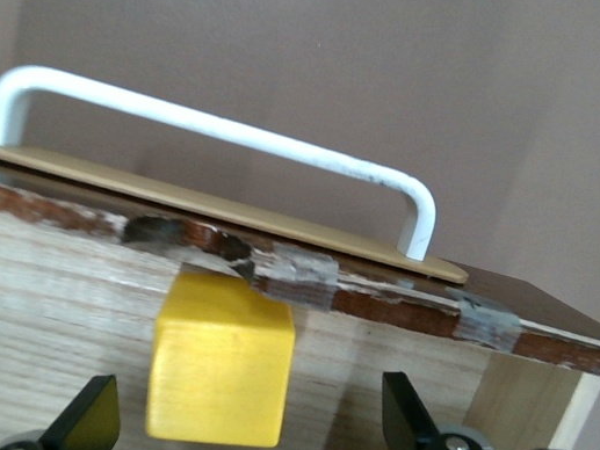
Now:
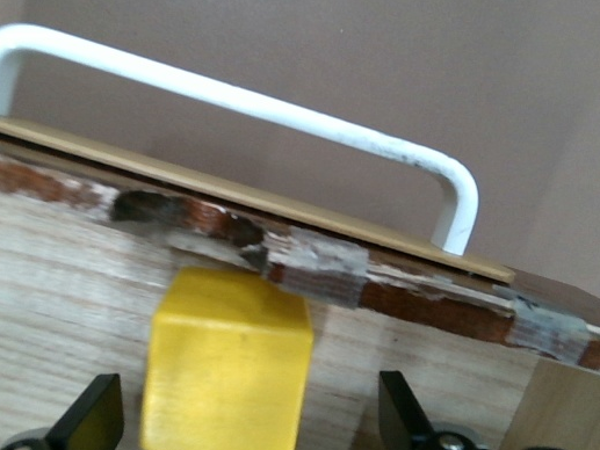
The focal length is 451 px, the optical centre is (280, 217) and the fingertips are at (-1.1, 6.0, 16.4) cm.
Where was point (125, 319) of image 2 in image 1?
[127, 320]
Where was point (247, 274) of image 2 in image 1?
[236, 280]
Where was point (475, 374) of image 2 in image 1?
[440, 360]
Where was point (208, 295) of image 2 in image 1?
[203, 299]
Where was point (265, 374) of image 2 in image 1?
[254, 367]
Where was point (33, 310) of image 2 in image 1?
[42, 314]
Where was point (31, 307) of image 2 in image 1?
[41, 312]
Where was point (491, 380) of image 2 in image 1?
[454, 366]
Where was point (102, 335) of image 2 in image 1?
[106, 335]
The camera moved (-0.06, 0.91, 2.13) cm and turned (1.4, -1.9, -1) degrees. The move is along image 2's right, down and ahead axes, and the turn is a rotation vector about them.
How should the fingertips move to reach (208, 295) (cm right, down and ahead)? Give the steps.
Same point in image 1: (203, 299)
Lens distortion: small
With the camera's turn undone = (203, 299) rotated by (-1.4, 1.9, 1) degrees = (216, 309)
Disparity in y = 309 - 295 = 14 px
Pixels from centre = 309 - 217 = 92 px
Depth = (focal length * move down - pixels from centre * move ahead) / disparity = (451 * 0.91 - 92 * 2.13) / 14 = (410.41 - 195.96) / 14 = 214.45 / 14 = 15.3 cm
Right of the camera = (x - centre x) * depth / focal length = (208 - 280) * 15.3 / 451 = -2.4 cm
Down from the camera = (y - centre y) * depth / focal length = (295 - 217) * 15.3 / 451 = 2.6 cm
Offset = (right, down, depth) - fingertips = (-2.4, 2.6, 15.3) - (-1.1, 6.0, 16.4) = (-1.3, -3.4, -1.1) cm
Would the fingertips close on that exact spot? no
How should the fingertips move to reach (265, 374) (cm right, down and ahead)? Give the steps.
Same point in image 1: (254, 367)
Lens distortion: small
With the camera's turn undone = (254, 367) rotated by (-1.4, 1.9, 1) degrees = (266, 379)
Disparity in y = 379 - 374 = 5 px, too small to triangulate
Depth ~ 13.5 cm
Right of the camera = (x - centre x) * depth / focal length = (265 - 280) * 13.5 / 451 = -0.4 cm
Down from the camera = (y - centre y) * depth / focal length = (374 - 217) * 13.5 / 451 = 4.7 cm
Offset = (right, down, depth) - fingertips = (-0.4, 4.7, 13.5) - (-1.1, 6.0, 16.4) = (0.7, -1.3, -2.9) cm
Would the fingertips close on that exact spot? maybe
